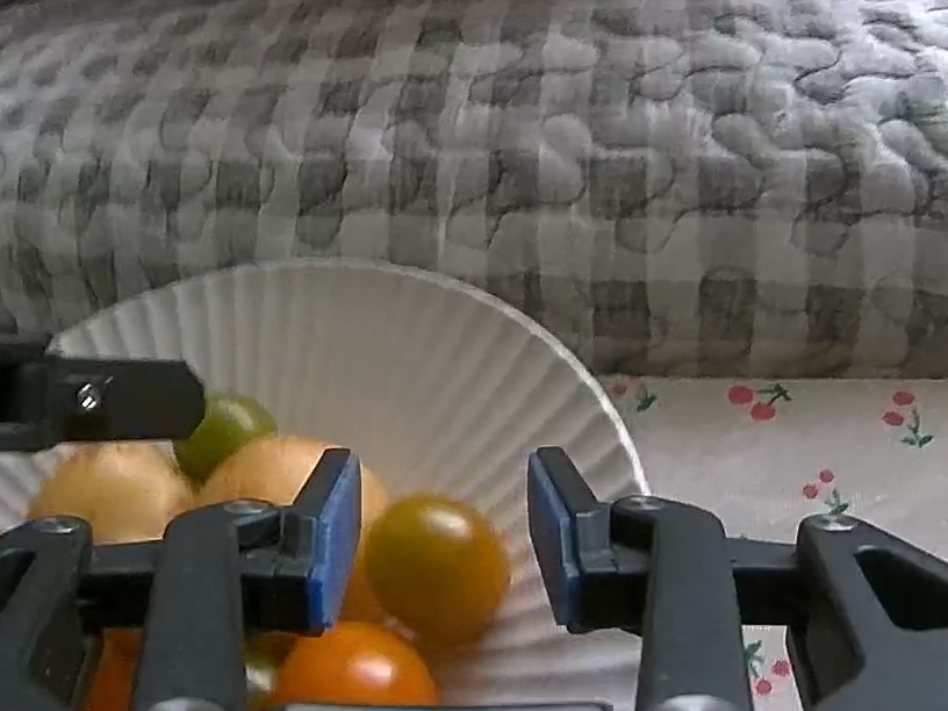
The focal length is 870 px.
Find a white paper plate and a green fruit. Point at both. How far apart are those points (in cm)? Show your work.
White paper plate: at (417, 372), depth ≈ 22.3 cm
Green fruit: at (236, 419), depth ≈ 21.4 cm
Offset in the image plane ≈ 4.8 cm
Depth offset = 22.3 - 21.4 = 0.9 cm
Total distance = √(offset in the image plane² + depth offset²) = √(4.8² + 0.9²) = 4.9 cm
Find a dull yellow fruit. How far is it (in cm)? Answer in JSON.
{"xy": [127, 487], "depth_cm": 19.5}
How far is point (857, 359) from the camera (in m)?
0.223
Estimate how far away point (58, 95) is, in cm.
33.0
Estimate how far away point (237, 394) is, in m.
0.224
